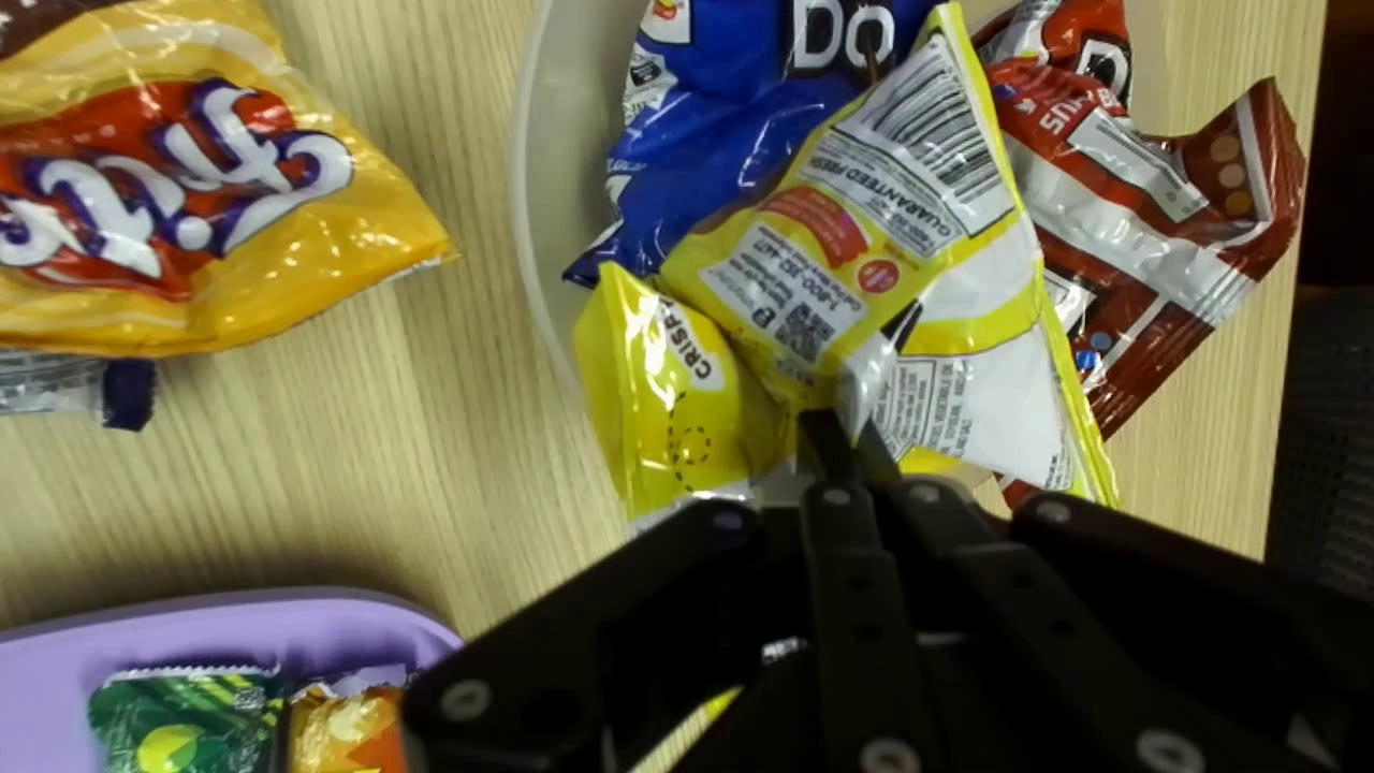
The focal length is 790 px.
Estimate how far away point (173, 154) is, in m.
0.18
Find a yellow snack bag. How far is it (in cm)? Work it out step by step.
Pixel: (684, 414)
Edge pixels: (591, 411), (734, 360)
Span in the image = sqrt((734 - 591)^2 + (411 - 360)^2) = 152 px
Actual span: about 3.2 cm
Distance = focal length * actual span / span in the image = 790 * 3.2 / 152 = 16.6 cm
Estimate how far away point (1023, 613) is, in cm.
9.3
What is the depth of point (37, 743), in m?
0.24
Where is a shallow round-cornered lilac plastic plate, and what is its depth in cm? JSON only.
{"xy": [312, 629], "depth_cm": 25.6}
